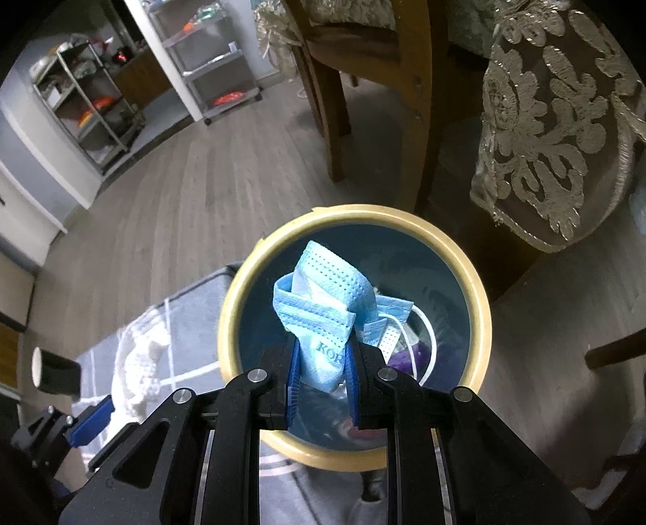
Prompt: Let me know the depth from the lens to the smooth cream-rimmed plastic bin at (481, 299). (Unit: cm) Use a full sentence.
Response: The range from the camera to the smooth cream-rimmed plastic bin at (481, 299) is 18.7 cm.

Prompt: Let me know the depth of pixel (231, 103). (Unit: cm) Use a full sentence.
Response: The range from the camera to pixel (231, 103) is 104.6 cm.

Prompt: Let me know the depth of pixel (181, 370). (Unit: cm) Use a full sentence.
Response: The range from the camera to pixel (181, 370) is 25.3 cm.

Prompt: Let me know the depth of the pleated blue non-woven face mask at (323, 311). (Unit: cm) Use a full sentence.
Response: The range from the camera to the pleated blue non-woven face mask at (323, 311) is 10.1 cm.

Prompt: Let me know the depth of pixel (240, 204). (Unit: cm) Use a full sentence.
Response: The range from the camera to pixel (240, 204) is 69.6 cm.

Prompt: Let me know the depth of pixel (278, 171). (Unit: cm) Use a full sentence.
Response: The range from the camera to pixel (278, 171) is 72.7 cm.

